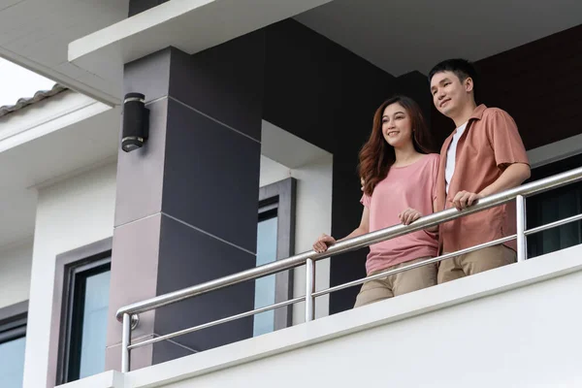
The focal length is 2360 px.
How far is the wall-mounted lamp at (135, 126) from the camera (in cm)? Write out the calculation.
Edge pixels: (135, 92), (131, 151)
Actual span ≈ 36.3 cm
Apparent span = √((135 - 131)² + (151 - 92)²) = 59 px
Depth = focal length × actual span / apparent span = 2360 × 36.3 / 59 = 1452.0 cm
